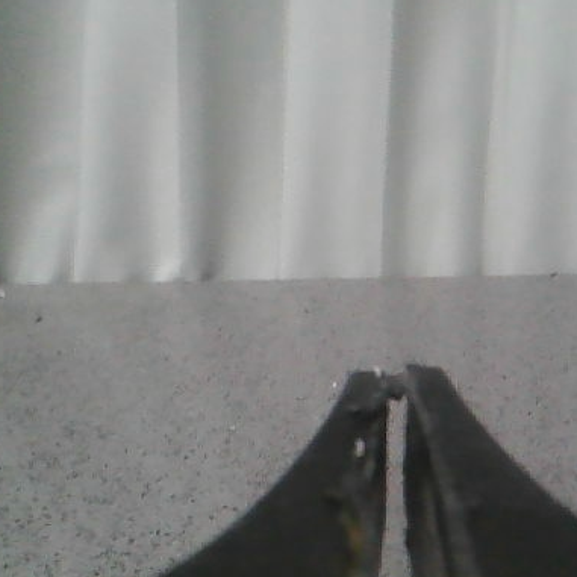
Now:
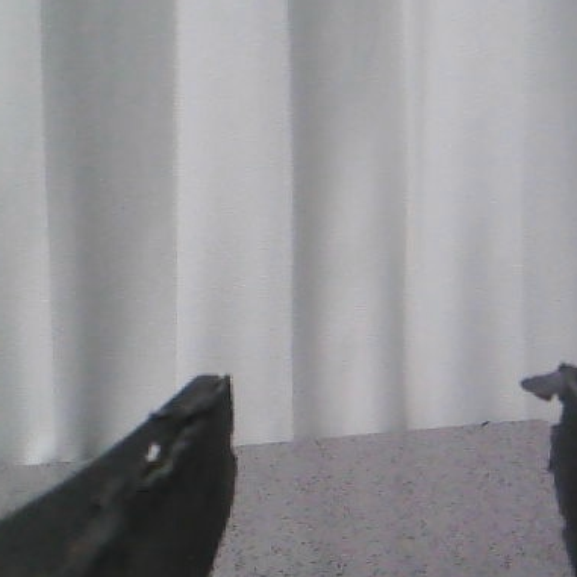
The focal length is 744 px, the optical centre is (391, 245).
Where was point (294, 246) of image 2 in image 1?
[390, 101]
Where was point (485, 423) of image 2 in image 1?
[554, 274]
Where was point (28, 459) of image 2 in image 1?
[157, 277]
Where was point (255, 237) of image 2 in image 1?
[355, 90]
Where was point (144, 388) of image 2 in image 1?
[254, 223]
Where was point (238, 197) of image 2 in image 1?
[341, 53]
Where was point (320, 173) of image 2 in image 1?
[416, 33]
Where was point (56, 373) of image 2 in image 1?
[181, 204]
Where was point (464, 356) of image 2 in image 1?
[539, 211]
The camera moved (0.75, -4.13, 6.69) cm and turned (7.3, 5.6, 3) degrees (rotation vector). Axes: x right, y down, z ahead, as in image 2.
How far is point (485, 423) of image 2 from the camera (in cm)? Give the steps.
Same point in image 1: (554, 274)
Lens distortion: small
Corrected for the turn = (554, 274) rotated by (-7.3, -5.6, -3) degrees = (484, 362)
Parallax in y = 362 - 423 = -61 px
Pixels from centre = 362 - 245 = 117 px
Depth = (focal length * move down - pixels from centre * move ahead) / parallax = (744 * (-4.13) - 117 * 6.69) / (-61) = (-3072.72 - 782.73) / (-61) = -3855.45 / (-61) = 63.2 cm
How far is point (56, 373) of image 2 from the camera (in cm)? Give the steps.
Same point in image 1: (181, 204)
Lens distortion: small
Corrected for the turn = (181, 204) rotated by (-7.3, -5.6, -3) degrees = (100, 313)
Parallax in y = 313 - 373 = -60 px
Pixels from centre = 313 - 245 = 68 px
Depth = (focal length * move down - pixels from centre * move ahead) / parallax = (744 * (-4.13) - 68 * 6.69) / (-60) = (-3072.72 - 454.92) / (-60) = -3527.64 / (-60) = 58.8 cm
